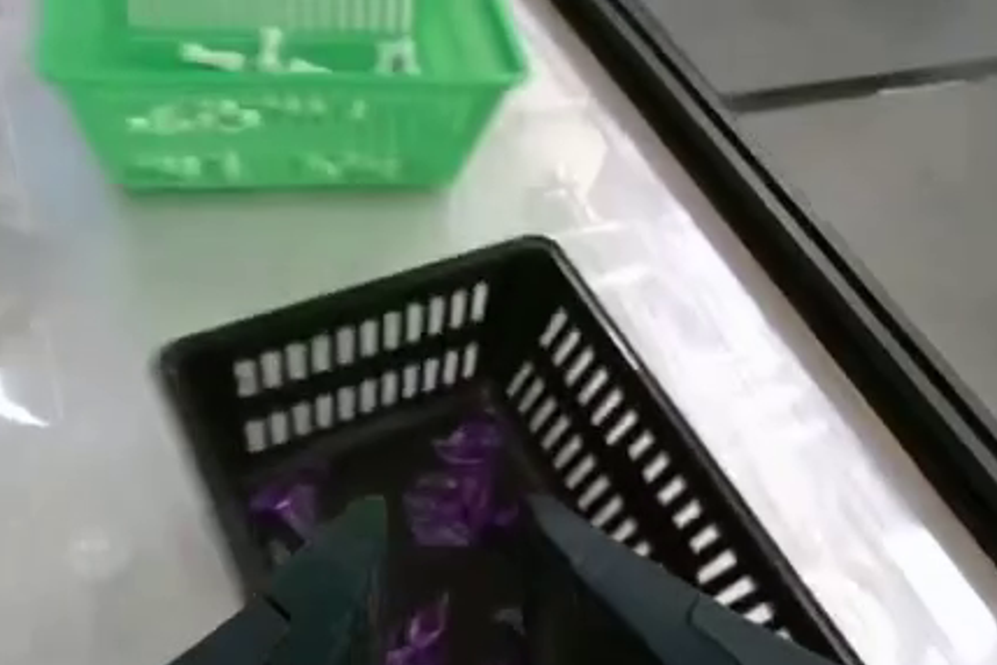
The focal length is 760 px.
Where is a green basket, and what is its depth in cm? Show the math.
Location: (203, 124)
Opposite edges: (66, 94), (503, 94)
Size in pixels = 503 - 66 = 437 px
True size: about 13.6 cm
Distance from the camera = focal length * true size / size in pixels = 760 * 13.6 / 437 = 23.7 cm
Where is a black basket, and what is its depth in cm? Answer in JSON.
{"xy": [317, 384], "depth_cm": 20.4}
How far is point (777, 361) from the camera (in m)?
0.269
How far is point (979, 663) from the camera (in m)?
0.219
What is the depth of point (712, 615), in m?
0.072
